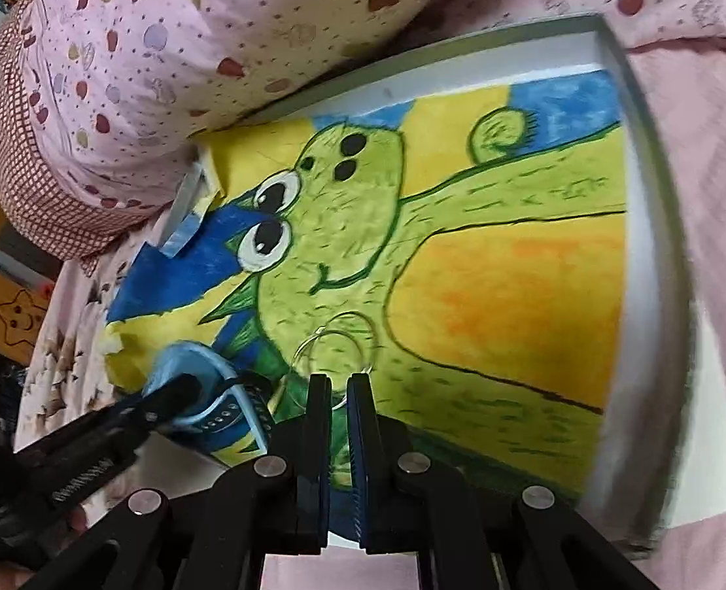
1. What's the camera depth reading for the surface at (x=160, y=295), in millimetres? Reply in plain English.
Looking through the camera, the surface at (x=160, y=295) is about 306 mm away.
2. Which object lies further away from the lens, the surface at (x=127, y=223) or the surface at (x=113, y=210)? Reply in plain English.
Between the surface at (x=127, y=223) and the surface at (x=113, y=210), the object deeper in the scene is the surface at (x=127, y=223).
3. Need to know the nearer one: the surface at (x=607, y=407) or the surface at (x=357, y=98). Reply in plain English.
The surface at (x=607, y=407) and the surface at (x=357, y=98) differ in depth, and the closer of them is the surface at (x=607, y=407).
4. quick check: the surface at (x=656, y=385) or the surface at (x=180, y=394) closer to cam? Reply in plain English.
Between the surface at (x=180, y=394) and the surface at (x=656, y=385), the nearer to the camera turns out to be the surface at (x=656, y=385).
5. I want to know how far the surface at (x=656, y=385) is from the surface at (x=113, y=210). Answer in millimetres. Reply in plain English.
Between the surface at (x=656, y=385) and the surface at (x=113, y=210), the distance is 458 mm.
